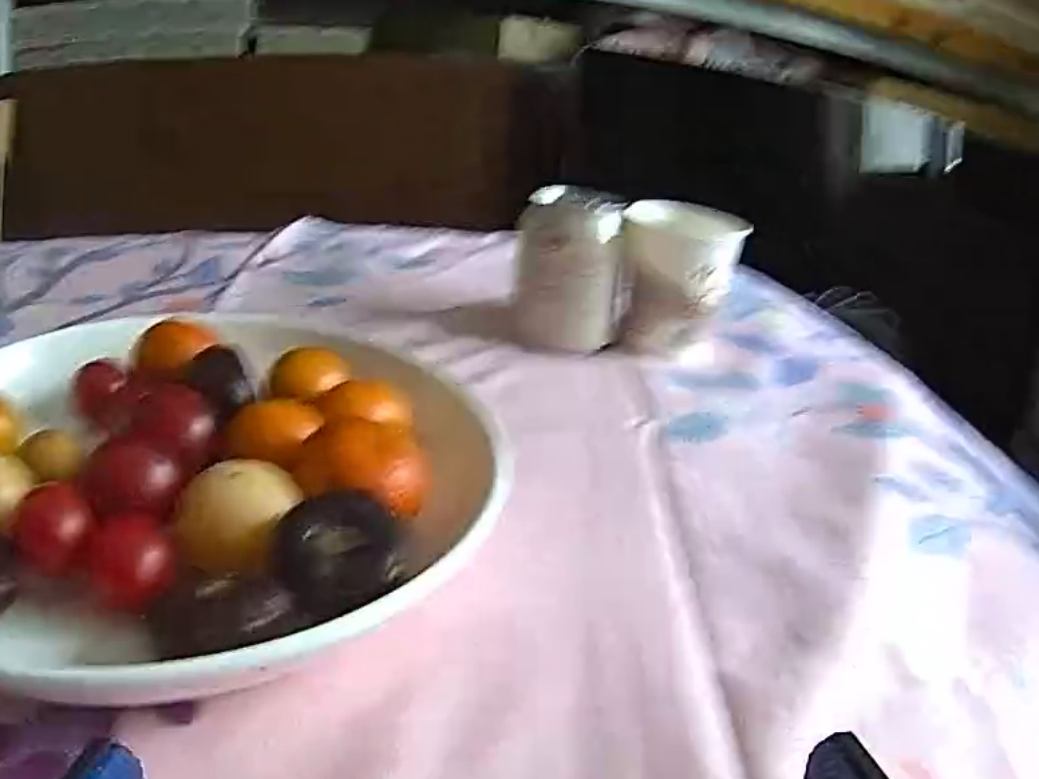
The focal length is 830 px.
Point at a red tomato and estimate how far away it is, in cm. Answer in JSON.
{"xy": [125, 557], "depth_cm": 23.1}
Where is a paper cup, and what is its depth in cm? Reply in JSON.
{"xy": [683, 249], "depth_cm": 44.5}
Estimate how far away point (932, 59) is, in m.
1.135
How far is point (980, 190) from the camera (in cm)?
115.4
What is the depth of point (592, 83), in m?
1.053
